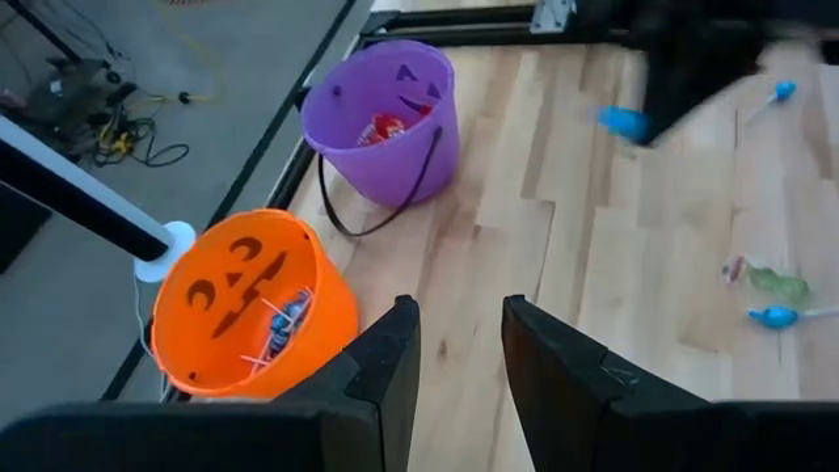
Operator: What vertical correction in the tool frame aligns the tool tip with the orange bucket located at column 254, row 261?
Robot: 13.1 centimetres down.
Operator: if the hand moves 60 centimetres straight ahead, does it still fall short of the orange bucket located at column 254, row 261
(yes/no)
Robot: No.
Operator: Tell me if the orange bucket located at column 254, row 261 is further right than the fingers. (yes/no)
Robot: No.
